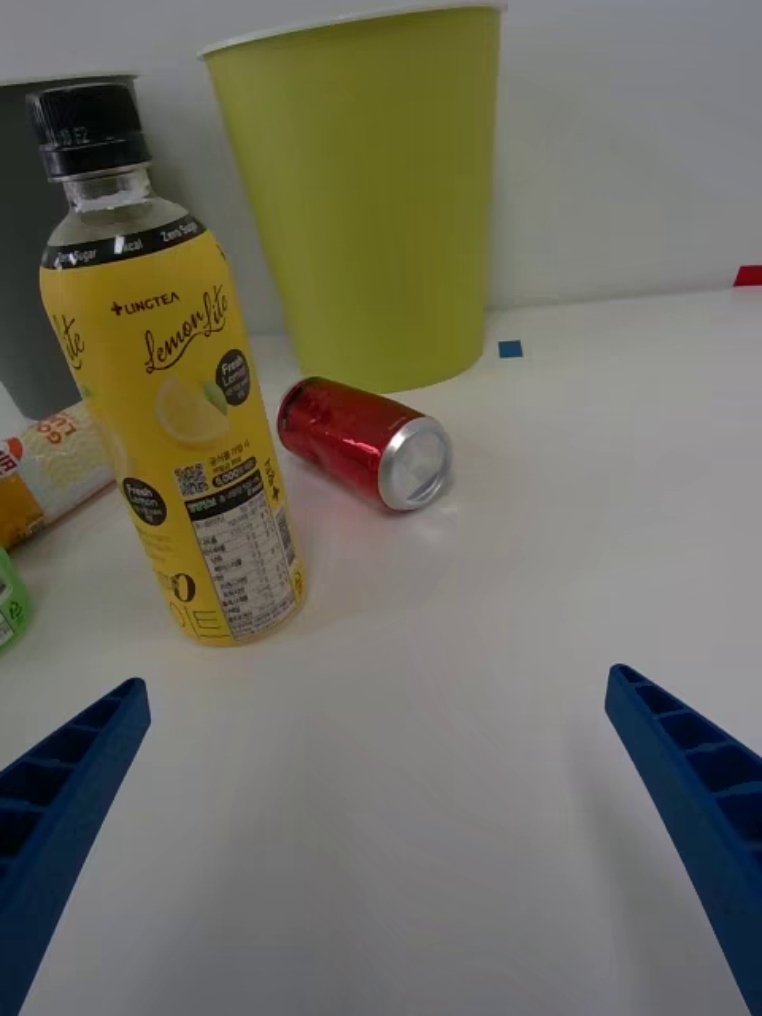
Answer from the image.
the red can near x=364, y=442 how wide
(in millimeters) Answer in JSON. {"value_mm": 57}
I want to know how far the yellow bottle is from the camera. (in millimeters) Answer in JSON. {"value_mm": 202}
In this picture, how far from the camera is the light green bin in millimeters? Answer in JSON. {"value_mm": 390}
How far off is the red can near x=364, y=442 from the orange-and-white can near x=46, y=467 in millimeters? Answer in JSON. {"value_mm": 186}
